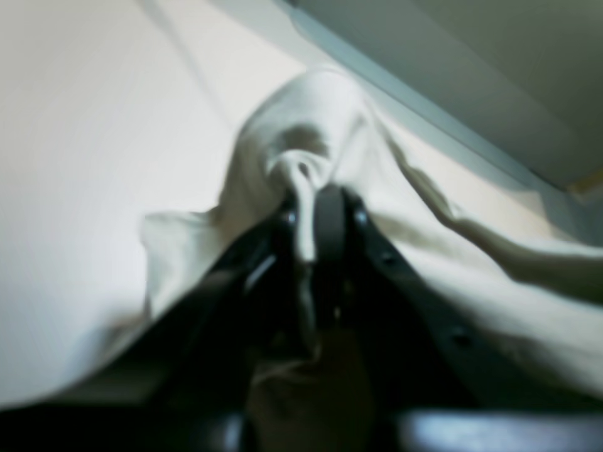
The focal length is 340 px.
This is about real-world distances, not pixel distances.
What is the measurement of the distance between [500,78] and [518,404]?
0.646m

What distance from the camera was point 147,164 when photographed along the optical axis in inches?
11.94

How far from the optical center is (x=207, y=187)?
0.318 meters

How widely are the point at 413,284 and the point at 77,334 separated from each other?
0.230 meters

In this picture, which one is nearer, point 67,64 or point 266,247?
point 266,247

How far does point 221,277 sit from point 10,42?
36.8 centimetres

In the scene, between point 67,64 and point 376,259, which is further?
point 67,64

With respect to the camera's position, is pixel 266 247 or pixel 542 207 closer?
pixel 266 247

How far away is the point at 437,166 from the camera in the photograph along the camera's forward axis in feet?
1.669

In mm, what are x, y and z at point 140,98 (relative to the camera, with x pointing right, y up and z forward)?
(-155, 123, 334)

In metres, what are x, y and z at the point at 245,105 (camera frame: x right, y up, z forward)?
(-0.063, 0.138, 0.392)

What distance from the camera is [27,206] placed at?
0.246 meters

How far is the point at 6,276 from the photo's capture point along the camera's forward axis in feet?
0.724

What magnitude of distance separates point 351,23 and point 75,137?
434 mm

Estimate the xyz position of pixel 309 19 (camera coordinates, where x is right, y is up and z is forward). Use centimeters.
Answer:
(1.3, 33.4, 55.3)

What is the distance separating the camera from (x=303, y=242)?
103 mm

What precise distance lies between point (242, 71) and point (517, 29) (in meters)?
0.417

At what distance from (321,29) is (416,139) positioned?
235 millimetres

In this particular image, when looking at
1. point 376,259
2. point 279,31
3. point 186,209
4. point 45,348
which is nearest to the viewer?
point 376,259

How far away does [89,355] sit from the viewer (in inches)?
8.61

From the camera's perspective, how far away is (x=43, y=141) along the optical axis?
0.898 ft

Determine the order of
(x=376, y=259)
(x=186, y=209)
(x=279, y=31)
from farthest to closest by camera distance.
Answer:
(x=279, y=31) → (x=186, y=209) → (x=376, y=259)

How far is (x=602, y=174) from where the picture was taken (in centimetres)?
65.9
